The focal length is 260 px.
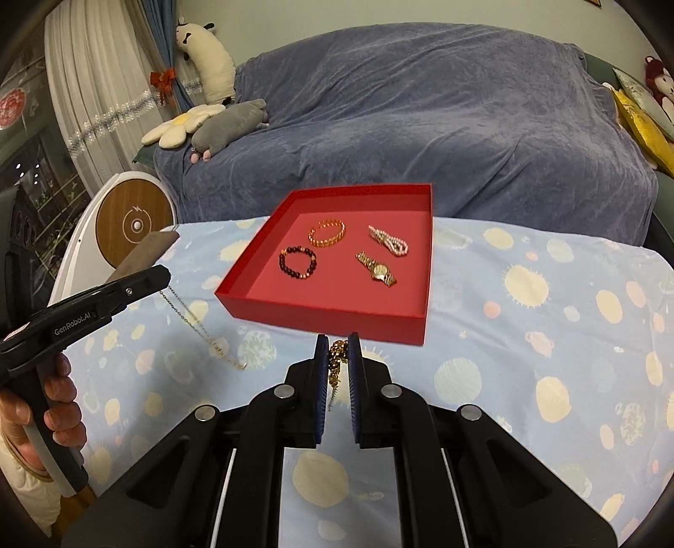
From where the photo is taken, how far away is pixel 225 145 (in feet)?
3.43

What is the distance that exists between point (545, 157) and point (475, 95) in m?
0.45

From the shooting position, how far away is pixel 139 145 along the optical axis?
3.619 feet

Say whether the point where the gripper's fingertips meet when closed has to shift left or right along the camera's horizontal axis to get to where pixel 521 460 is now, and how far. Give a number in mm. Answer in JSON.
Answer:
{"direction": "right", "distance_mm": 48}

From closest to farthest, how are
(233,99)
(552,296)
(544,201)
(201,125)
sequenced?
(552,296), (544,201), (201,125), (233,99)

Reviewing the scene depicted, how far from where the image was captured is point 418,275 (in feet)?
0.99

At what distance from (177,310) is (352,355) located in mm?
360

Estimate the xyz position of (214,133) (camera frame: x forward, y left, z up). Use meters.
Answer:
(1.001, 0.580, 0.662)

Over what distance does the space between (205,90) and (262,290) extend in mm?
1874

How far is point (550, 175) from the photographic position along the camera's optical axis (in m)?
0.54

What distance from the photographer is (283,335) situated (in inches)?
11.11

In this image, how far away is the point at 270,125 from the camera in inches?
46.52

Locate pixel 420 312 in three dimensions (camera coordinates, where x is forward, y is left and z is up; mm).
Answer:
(265, -89, -41)

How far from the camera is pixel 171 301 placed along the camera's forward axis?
37.1 cm

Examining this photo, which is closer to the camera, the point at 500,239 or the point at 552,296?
the point at 552,296

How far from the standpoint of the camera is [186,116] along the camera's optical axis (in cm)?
107.5

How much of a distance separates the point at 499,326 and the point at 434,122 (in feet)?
2.50

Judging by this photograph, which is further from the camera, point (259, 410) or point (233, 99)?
point (233, 99)

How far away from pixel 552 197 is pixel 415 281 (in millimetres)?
666

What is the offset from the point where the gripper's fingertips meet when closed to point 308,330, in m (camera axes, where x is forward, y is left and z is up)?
(0.147, 0.032, -0.025)

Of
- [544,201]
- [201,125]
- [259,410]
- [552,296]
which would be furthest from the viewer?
[201,125]

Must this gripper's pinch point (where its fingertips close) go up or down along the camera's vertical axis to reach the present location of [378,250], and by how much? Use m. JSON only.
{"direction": "up", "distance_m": 0.069}

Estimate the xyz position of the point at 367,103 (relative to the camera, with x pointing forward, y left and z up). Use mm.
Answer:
(938, -129, 734)

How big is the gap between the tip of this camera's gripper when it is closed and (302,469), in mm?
142

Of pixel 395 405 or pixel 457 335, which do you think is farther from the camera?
pixel 457 335

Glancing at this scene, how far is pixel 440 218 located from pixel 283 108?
1246 millimetres

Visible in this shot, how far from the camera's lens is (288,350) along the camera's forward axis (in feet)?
0.88
